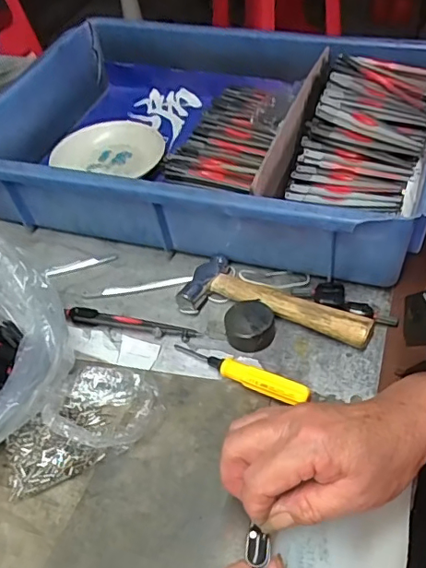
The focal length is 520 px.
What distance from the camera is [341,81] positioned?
0.538 metres

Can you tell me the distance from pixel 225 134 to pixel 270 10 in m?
1.536

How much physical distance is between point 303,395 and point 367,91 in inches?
12.99

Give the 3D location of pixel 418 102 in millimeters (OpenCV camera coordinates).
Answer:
(206, -176, 540)

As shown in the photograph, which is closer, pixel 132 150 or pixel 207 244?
pixel 207 244

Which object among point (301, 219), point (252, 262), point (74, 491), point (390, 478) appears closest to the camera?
point (390, 478)

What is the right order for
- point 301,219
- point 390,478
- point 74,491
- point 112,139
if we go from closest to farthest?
point 390,478, point 74,491, point 301,219, point 112,139

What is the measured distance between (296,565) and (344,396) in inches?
5.10

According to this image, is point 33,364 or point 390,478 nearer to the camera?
point 390,478

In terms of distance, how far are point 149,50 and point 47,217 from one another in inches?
10.94

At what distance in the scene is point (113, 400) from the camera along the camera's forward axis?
37.8cm

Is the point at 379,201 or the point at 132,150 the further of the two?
the point at 132,150

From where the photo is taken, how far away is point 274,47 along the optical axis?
61.8 cm

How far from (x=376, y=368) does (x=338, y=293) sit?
0.239 feet

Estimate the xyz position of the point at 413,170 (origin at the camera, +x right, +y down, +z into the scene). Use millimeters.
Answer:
(190, -104, 500)

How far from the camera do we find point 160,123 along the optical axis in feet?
2.182

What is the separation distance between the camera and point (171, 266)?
48.7cm

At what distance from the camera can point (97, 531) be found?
0.314 m

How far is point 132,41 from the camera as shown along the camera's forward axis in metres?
0.685

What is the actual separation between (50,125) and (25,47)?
1889mm

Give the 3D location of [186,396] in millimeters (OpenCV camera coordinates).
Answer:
(-19, 85, 379)

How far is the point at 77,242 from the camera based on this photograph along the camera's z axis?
1.722 ft

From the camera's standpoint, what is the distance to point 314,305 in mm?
405
